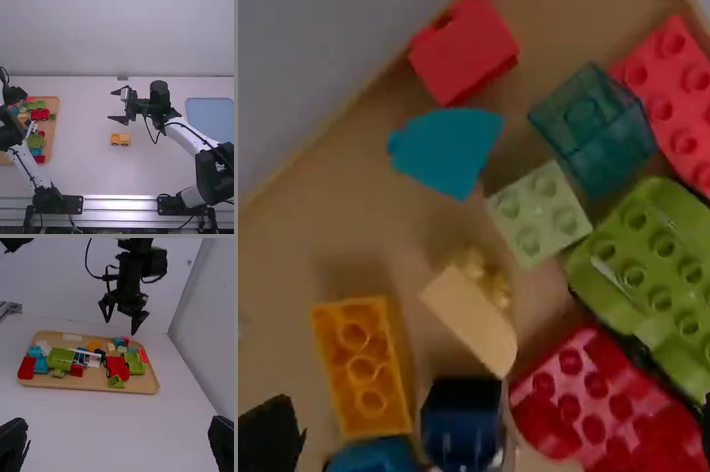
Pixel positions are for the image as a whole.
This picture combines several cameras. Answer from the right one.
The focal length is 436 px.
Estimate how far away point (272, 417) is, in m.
0.084
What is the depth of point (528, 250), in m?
0.178
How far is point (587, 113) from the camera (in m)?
0.166
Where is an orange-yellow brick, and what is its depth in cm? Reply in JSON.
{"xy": [365, 368], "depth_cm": 18.9}
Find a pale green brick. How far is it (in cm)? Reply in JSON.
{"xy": [540, 213], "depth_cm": 17.1}
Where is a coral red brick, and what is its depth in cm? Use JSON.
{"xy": [690, 105], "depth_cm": 16.4}
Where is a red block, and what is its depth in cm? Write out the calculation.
Pixel: (462, 49)
Opposite edges: (421, 81), (503, 21)
Span in pixels = √((503 - 421)² + (81 - 21)²) = 102 px
Physical span ≈ 3.4 cm
Depth = focal length × physical span / span in pixels = 436 × 3.4 / 102 = 14.5 cm
